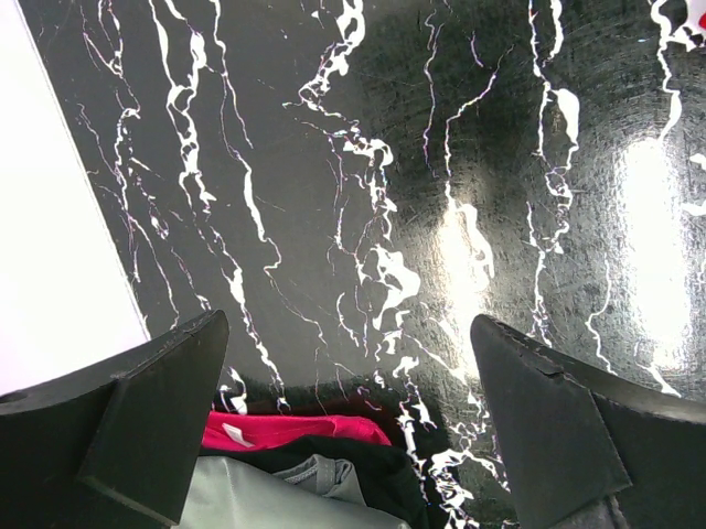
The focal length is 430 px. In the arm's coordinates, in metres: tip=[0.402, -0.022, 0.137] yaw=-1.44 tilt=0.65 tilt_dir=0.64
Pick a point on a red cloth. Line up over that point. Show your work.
Red cloth: at (263, 432)
Spot straight below the gripper: (423, 243)
Error right in the picture: about -0.118 m
Error up in the picture: about -0.169 m
Picture right, in the arm's axes = (cos(yaw), sin(yaw)) = (cos(-1.44), sin(-1.44)) = (0.130, -0.991)
Picture up, in the arm's axes = (-sin(yaw), cos(yaw)) = (0.991, 0.130)
Move = error right * picture right + error up * picture up = -0.118 * (0.130, -0.991) + (-0.169) * (0.991, 0.130) = (-0.183, 0.095) m
Goal = tip + move = (0.402, -0.022) + (-0.183, 0.095) = (0.219, 0.073) m
Length of the move = sqrt((-0.183)^2 + 0.095^2) = 0.206 m
Lined up to begin with (within 0.02 m)? 0.206 >= 0.02, so no
